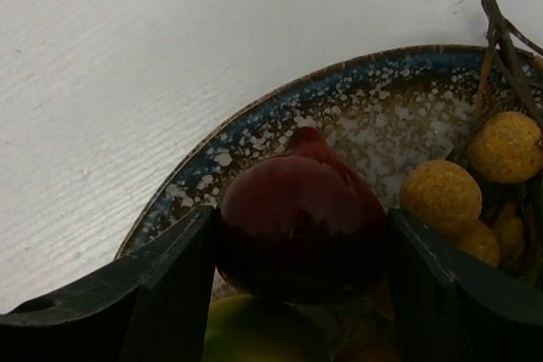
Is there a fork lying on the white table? No, there is no fork to be seen on the table.
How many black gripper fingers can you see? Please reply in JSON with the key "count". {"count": 2}
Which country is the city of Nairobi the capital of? Nairobi is the capital of Kenya.
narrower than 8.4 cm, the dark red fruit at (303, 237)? yes
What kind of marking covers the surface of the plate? The plate is covered in pale, irregular speckles over a darker glaze.
